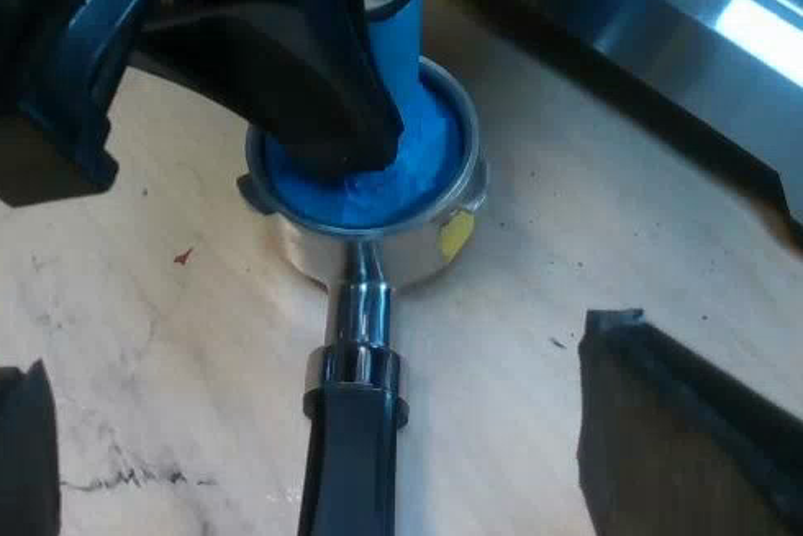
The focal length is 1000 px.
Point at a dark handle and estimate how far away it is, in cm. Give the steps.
Pixel: (349, 481)
Opposite edges: (307, 472), (394, 478)
Size in the image = sqrt((394 - 307)**2 + (478 - 472)**2) = 87 px
Real size ~ 2.0 cm
Depth = focal length * real size / size in the image = 1000 * 2.0 / 87 = 23.0 cm
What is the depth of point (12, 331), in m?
0.272
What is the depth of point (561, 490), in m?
0.250
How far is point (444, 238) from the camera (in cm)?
25.7
